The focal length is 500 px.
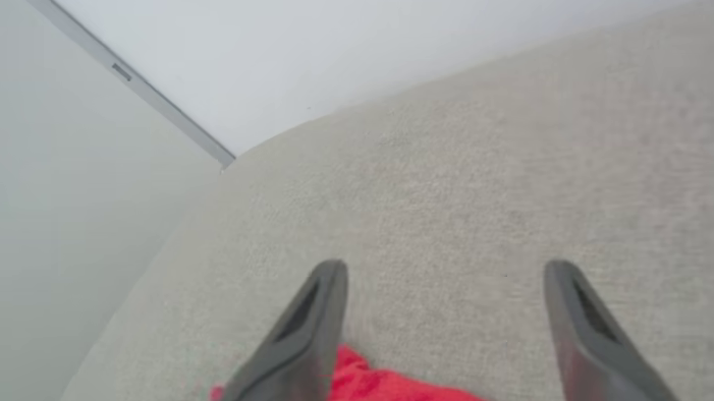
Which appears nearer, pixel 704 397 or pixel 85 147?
pixel 704 397

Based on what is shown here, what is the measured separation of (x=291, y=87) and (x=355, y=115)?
0.338m

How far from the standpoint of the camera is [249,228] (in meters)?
0.497

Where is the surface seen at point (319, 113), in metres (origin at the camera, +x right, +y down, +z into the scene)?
(-0.060, -0.147, 0.888)

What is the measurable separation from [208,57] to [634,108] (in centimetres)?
79.3

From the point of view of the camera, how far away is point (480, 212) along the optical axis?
0.283 m

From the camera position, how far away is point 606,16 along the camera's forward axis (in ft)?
1.631

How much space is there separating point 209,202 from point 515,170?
1.499 feet

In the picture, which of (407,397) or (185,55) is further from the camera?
(185,55)

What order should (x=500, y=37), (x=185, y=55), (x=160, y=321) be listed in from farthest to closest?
(x=185, y=55) → (x=500, y=37) → (x=160, y=321)

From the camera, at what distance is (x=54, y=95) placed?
39.75 inches

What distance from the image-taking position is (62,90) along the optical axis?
1017 millimetres

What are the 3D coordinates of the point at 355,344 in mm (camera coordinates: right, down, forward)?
(0, 81, 279)

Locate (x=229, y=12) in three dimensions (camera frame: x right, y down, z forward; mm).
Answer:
(-182, -275, 799)

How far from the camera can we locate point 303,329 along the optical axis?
8.9 cm

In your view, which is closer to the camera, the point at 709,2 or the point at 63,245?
the point at 709,2

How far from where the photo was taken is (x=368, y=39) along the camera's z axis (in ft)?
2.292

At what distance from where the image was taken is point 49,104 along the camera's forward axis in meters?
1.003

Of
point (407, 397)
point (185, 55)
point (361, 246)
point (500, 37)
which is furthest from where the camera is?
point (185, 55)

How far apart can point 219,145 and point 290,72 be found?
0.390 metres

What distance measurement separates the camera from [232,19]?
811 mm

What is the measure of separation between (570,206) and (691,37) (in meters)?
0.142

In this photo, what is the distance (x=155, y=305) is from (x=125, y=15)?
624 millimetres
